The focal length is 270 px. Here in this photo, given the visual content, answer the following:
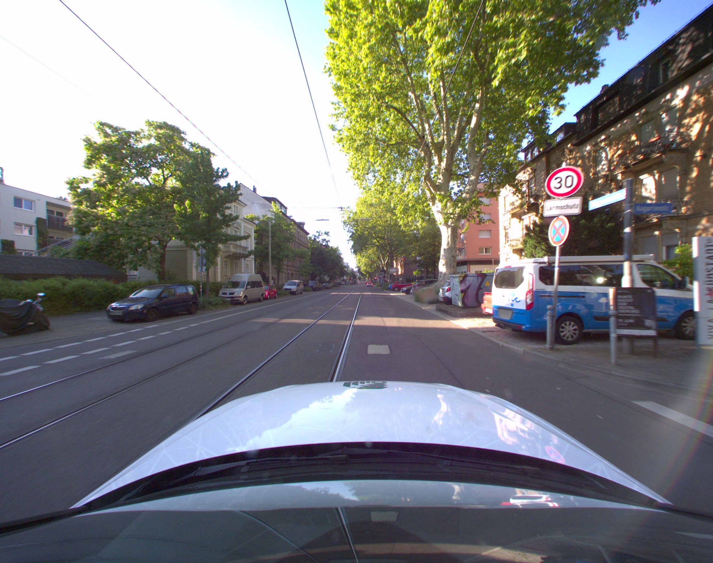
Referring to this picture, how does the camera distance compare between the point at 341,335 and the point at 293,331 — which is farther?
the point at 293,331

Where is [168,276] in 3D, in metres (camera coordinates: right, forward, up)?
(-17.92, 24.77, 0.32)

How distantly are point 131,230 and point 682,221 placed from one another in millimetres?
31517

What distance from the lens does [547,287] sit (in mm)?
6308

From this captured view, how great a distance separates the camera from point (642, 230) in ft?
54.6

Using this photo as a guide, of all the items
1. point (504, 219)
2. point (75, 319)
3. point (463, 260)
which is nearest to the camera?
point (75, 319)

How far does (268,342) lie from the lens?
22.4 ft

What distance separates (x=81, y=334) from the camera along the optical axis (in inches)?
349

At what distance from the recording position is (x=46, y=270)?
1345cm

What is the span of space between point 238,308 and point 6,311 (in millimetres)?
9464

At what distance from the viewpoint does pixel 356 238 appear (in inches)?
1893

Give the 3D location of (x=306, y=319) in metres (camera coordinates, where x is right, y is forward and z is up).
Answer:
(-2.29, 10.99, -1.62)

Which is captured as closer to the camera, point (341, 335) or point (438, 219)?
point (341, 335)

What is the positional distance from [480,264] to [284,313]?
40.2 metres

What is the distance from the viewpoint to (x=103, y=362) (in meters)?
5.29

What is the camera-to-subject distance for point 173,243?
24721 mm

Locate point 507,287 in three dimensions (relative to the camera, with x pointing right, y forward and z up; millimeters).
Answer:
(3847, 7045, -210)

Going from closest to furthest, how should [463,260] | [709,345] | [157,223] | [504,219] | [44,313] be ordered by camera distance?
[709,345] < [44,313] < [157,223] < [504,219] < [463,260]

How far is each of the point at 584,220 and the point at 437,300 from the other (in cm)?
1055

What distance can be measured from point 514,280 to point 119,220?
2144 centimetres

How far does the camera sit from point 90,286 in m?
13.8

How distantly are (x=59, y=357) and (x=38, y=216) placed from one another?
4032 cm

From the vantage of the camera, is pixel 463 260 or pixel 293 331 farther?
pixel 463 260
